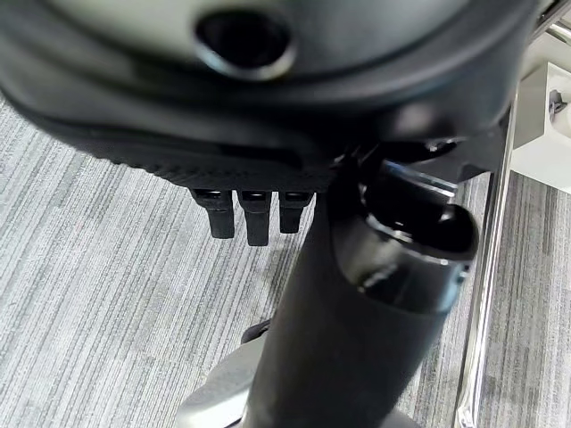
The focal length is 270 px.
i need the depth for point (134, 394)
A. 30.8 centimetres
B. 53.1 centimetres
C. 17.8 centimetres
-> B.
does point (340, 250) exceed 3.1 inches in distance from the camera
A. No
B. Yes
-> A.
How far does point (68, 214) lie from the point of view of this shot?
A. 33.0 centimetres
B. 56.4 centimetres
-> B.
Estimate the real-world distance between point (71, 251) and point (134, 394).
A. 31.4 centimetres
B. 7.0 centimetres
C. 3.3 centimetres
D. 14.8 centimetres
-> A.
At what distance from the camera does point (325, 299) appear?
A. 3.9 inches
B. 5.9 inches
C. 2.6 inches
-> C.
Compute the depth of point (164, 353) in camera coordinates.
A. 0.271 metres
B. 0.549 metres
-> B.
